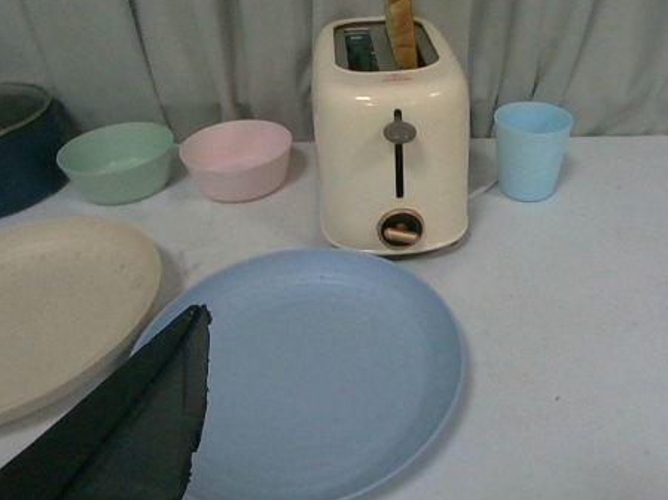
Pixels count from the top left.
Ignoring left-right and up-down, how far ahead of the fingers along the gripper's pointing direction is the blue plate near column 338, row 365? 221 mm
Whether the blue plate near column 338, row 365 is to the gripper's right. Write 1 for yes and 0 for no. 0
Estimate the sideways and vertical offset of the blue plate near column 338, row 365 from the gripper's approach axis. 39 mm left, then 258 mm down
